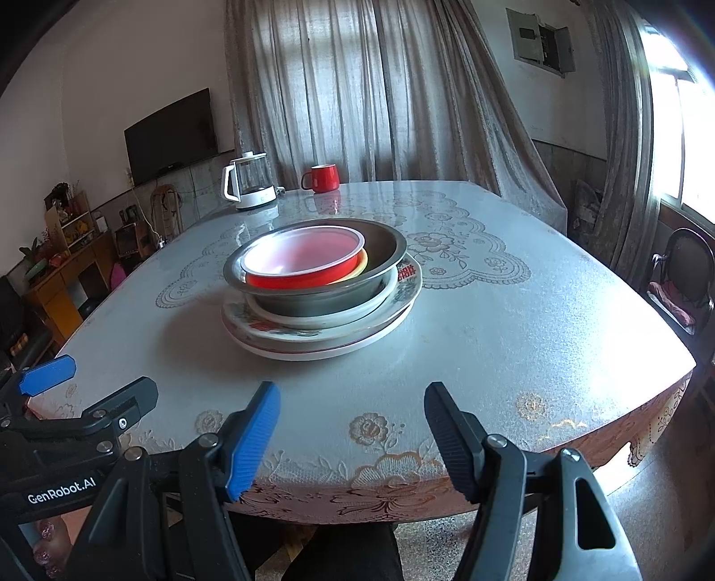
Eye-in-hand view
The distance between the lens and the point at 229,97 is 1470 millimetres.
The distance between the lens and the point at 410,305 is 224 millimetres.
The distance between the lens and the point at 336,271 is 210 millimetres.
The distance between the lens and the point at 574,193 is 1830 millimetres.
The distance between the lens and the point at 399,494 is 157 millimetres.
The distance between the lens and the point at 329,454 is 163 millimetres.
